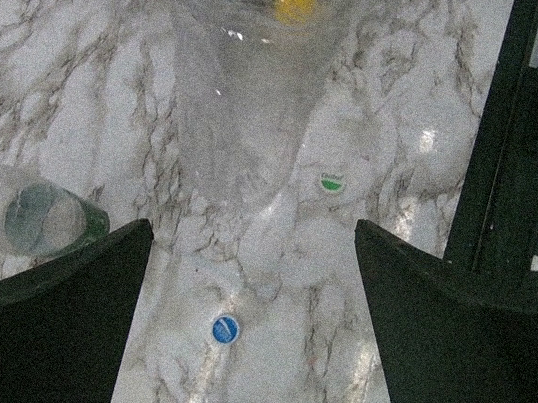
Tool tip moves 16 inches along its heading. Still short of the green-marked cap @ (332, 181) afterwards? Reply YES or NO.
NO
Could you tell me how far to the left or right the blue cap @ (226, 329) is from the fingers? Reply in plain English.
That's 1.3 inches to the left.
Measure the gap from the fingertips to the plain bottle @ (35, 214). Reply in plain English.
Around 7.5 inches to the plain bottle @ (35, 214).
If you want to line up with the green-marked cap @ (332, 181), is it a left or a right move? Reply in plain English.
right
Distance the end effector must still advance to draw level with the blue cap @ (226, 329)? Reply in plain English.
About 1.5 inches along the axis.
